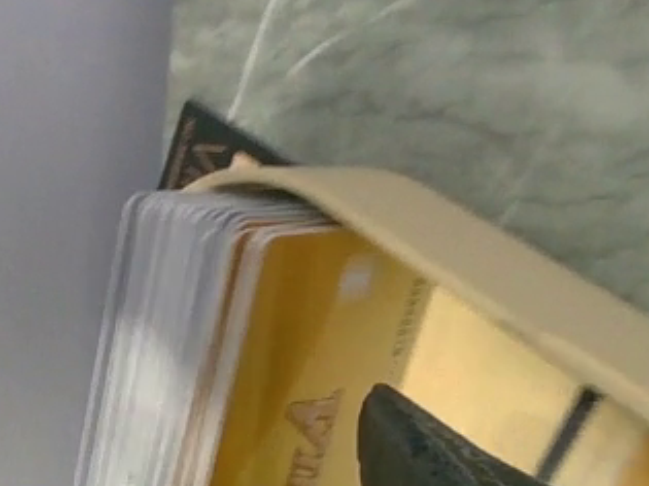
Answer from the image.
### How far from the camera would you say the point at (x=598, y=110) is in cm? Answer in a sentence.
The point at (x=598, y=110) sits about 17.2 cm away.

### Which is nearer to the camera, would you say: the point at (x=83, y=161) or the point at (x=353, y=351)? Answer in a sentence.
The point at (x=353, y=351) is the nearer one.

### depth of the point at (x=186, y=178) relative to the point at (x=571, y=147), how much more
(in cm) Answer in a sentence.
My estimate is 6.0 cm.

